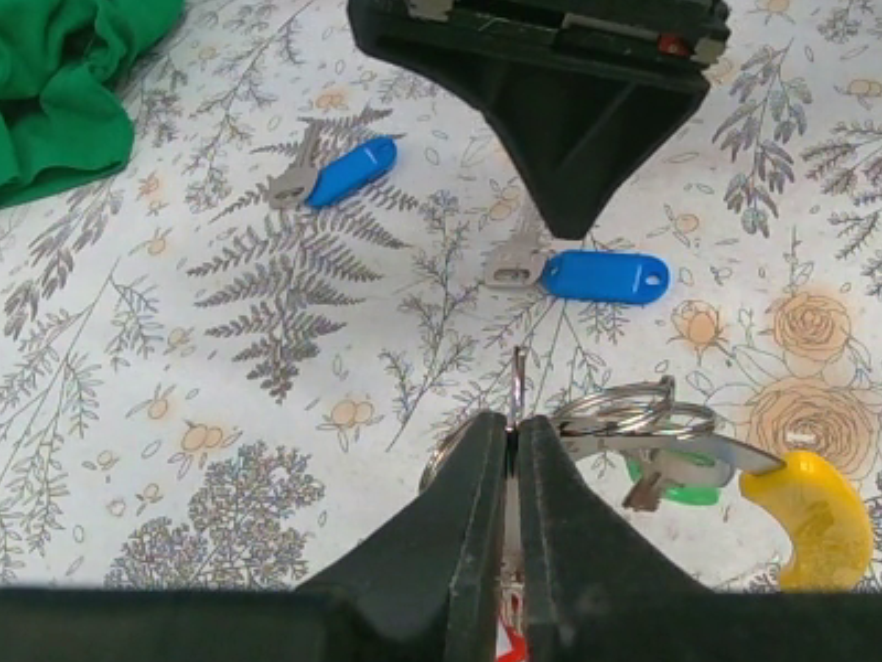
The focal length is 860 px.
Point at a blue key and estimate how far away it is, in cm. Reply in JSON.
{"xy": [371, 162], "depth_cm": 38.1}
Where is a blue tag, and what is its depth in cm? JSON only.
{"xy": [576, 276], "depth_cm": 32.1}
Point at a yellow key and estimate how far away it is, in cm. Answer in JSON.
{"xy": [805, 497], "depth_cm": 15.5}
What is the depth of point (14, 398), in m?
0.354
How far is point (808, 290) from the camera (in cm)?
30.7
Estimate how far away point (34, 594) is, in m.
0.034
